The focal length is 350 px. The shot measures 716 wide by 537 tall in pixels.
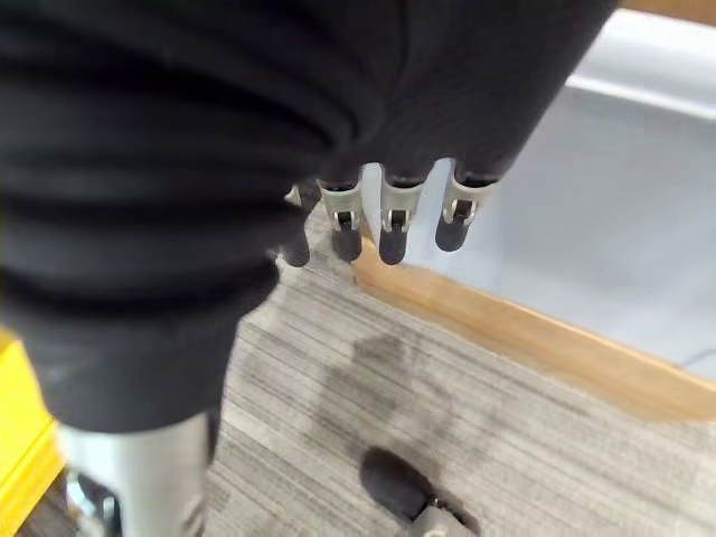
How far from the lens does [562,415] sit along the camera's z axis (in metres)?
0.553

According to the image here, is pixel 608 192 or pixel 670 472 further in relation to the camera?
pixel 670 472

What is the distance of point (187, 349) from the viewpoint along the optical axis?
0.073m

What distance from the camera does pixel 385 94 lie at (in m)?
0.077

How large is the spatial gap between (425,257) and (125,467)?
0.472m

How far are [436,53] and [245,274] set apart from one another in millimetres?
61

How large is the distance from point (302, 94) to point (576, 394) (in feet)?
2.161

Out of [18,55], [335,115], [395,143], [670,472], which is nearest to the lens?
[18,55]

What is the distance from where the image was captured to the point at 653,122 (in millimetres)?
183

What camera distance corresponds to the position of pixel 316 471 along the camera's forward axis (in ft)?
1.902

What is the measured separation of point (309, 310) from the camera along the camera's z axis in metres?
0.679

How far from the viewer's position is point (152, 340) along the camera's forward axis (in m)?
0.066

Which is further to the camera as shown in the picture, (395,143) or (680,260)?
(680,260)

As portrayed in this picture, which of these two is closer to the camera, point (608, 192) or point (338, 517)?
point (608, 192)

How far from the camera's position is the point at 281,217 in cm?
7.7

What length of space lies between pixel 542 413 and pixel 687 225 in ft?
1.387

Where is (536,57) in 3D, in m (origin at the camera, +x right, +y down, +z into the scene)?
(0.041, -0.048, 0.074)

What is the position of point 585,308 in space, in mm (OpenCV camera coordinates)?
(264, 23, 382)

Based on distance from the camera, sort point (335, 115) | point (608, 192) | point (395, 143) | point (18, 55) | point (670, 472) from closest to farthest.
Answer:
point (18, 55) < point (335, 115) < point (395, 143) < point (608, 192) < point (670, 472)

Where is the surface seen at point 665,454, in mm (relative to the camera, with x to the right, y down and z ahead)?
(483, 251, 520)

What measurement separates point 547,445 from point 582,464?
0.172ft

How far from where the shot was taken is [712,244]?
0.224 m

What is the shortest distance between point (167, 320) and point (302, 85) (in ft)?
0.162
